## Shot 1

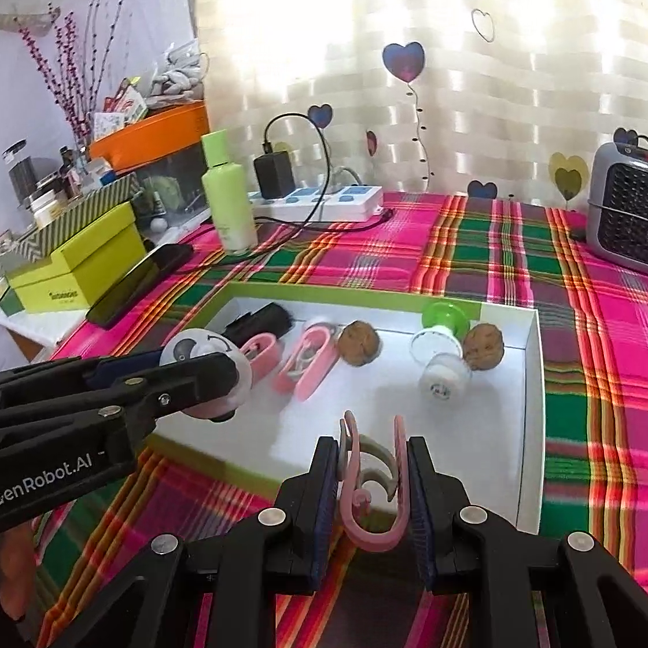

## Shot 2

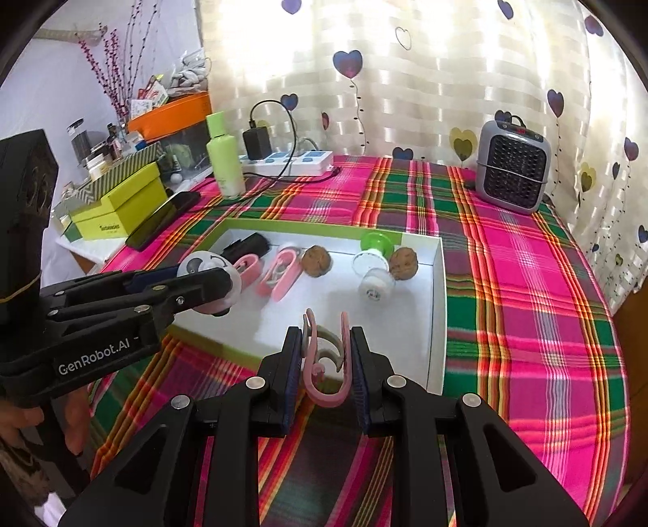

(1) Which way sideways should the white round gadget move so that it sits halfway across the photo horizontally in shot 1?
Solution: Right
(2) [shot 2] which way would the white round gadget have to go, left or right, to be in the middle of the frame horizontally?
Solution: Right
